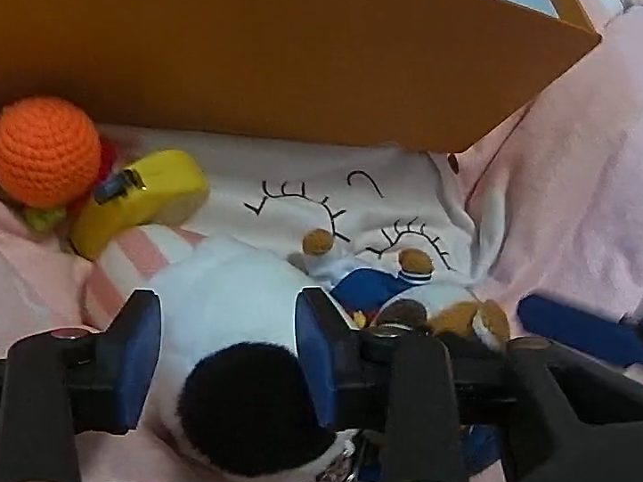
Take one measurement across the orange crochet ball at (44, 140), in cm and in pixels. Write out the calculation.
Physical span: about 3.8 cm
Endpoints: (44, 97), (44, 208)
Span in pixels = 208 - 97 = 111 px
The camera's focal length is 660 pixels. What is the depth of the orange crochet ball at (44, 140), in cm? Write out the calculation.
Depth = focal length * physical span / span in pixels = 660 * 3.8 / 111 = 22.6 cm
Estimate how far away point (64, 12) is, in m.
0.202
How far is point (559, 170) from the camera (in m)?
0.328
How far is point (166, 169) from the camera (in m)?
0.227
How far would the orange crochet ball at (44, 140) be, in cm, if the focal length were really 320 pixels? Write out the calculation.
Depth = focal length * physical span / span in pixels = 320 * 3.8 / 111 = 11.0 cm
